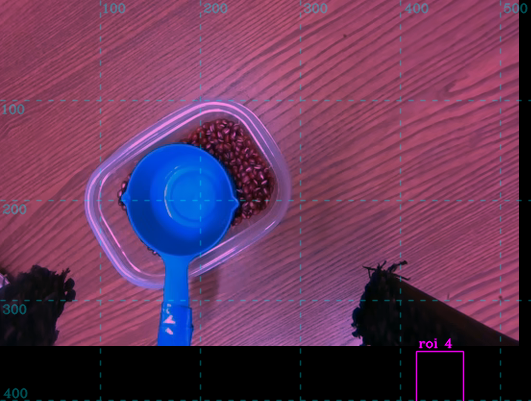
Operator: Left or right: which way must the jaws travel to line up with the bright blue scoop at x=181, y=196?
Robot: left
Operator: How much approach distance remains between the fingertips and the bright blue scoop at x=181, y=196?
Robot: about 166 mm
